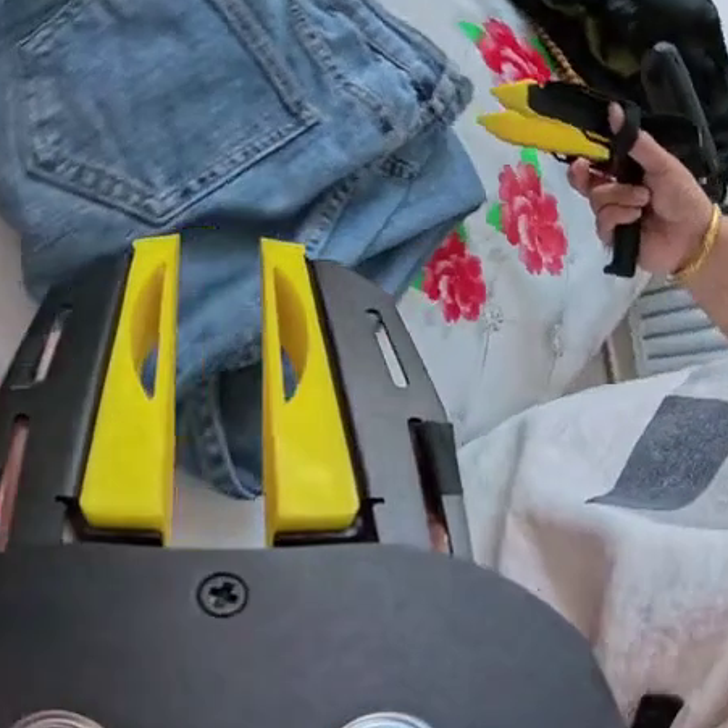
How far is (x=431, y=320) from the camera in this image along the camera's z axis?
0.34m

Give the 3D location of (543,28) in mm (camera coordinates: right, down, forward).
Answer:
(300, -456, 536)

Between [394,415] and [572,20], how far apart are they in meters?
0.72

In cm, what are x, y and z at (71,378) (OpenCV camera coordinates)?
(-5.2, 0.5, 7.2)

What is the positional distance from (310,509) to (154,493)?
0.02m

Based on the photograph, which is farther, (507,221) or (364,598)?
(507,221)

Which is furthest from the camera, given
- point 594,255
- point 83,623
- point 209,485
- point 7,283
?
point 594,255

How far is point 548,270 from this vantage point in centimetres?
45.6

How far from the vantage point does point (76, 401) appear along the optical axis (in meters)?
0.07

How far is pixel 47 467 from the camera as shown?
61mm

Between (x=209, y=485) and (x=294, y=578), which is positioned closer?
(x=294, y=578)

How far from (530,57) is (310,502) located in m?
0.64

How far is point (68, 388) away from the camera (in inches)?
2.78

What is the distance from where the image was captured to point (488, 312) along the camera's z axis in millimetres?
386

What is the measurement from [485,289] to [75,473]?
364 millimetres

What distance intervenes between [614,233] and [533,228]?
0.386 feet

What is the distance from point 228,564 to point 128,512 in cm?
1.9

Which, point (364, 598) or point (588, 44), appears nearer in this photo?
point (364, 598)

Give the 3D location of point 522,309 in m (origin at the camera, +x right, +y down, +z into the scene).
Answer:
(0.148, -0.045, 0.420)

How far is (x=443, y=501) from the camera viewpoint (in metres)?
0.08

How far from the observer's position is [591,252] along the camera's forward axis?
1.737 ft

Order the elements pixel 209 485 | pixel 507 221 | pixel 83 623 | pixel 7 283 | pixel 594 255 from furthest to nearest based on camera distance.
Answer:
pixel 594 255, pixel 507 221, pixel 209 485, pixel 7 283, pixel 83 623

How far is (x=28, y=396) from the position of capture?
0.07 m
